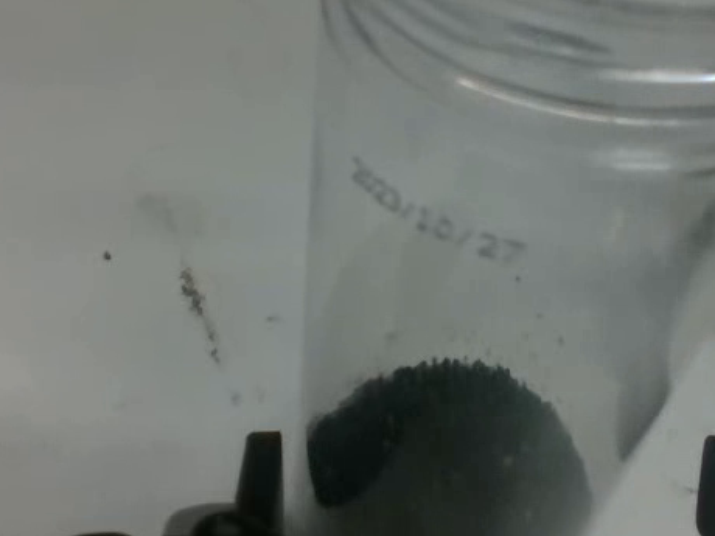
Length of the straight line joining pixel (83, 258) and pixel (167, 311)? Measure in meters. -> 0.04
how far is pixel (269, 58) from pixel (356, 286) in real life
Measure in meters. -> 0.13
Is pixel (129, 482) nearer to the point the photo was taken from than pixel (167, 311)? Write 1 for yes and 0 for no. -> 1
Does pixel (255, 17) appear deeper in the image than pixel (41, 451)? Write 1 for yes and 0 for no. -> 1
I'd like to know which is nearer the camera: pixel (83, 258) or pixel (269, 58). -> pixel (83, 258)
